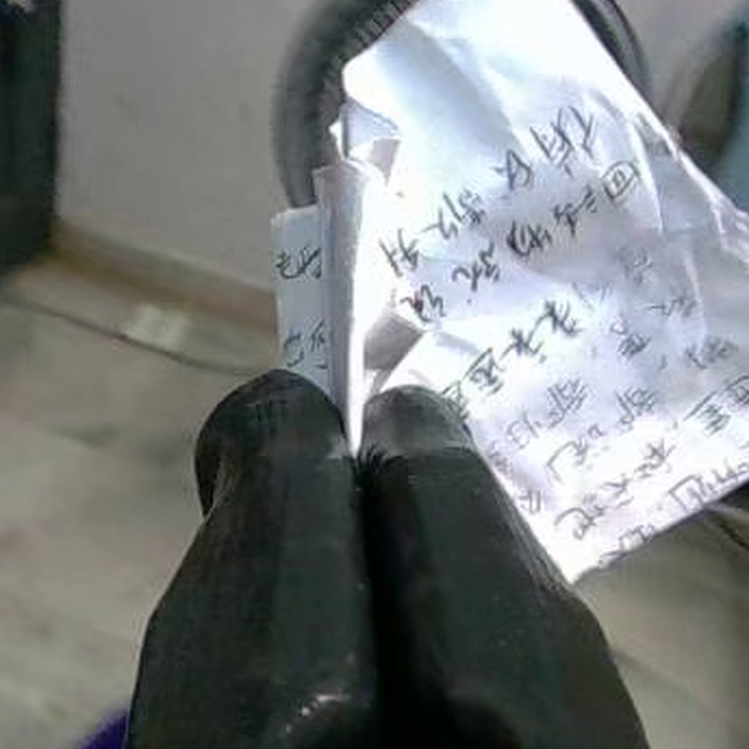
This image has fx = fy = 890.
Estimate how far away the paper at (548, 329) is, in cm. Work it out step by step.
Actual size ≈ 7.7 cm
Endpoints: (346, 79), (695, 511)
Size in the image = √((695 - 346)² + (511 - 79)²) = 555 px
Distance = focal length · actual size / size in the image = 890 · 7.7 / 555 = 12.3 cm
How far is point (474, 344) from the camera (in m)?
0.116
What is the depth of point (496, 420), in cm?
11.9
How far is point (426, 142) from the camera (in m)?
0.110
